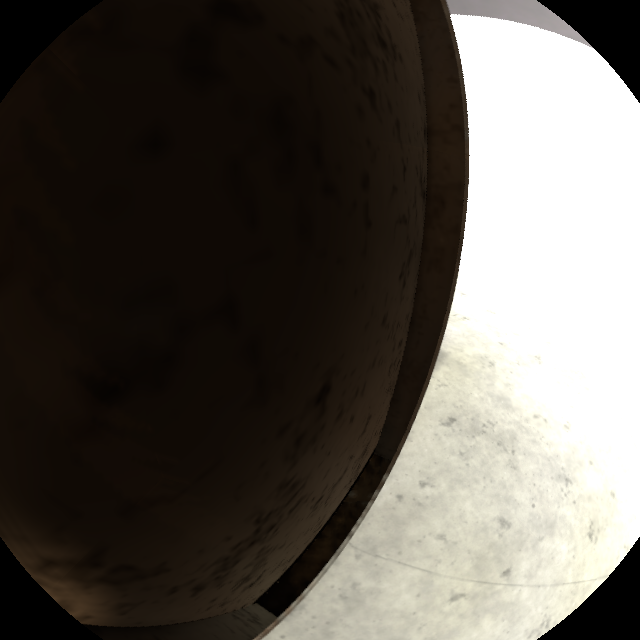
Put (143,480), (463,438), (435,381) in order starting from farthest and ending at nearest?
(435,381)
(463,438)
(143,480)

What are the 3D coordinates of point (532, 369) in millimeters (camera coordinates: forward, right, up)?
(1459, 1934, -451)

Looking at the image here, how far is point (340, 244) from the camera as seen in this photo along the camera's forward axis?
199mm

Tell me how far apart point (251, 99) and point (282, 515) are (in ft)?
1.489

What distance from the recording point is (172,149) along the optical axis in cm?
6.4

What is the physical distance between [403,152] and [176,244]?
369 mm

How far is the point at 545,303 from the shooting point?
291.0cm

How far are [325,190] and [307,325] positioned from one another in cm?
10.8

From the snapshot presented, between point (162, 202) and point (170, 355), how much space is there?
0.068 metres

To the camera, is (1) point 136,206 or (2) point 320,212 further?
(2) point 320,212

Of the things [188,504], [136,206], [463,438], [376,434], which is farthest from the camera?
[463,438]

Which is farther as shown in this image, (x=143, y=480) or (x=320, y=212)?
(x=320, y=212)

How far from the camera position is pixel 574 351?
1587mm

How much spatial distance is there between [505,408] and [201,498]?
177.6 cm

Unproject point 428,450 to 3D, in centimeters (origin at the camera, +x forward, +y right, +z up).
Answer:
(100.3, 57.3, -68.9)

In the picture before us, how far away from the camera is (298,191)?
13.5 cm

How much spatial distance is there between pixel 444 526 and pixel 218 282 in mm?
1198

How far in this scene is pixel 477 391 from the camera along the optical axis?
1344 millimetres

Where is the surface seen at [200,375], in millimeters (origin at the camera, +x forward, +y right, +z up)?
(111, -64, -30)

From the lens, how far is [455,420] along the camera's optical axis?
1.155m

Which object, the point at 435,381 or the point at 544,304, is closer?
the point at 435,381

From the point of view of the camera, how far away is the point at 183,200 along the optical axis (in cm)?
7.8

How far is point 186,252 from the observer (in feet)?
0.288
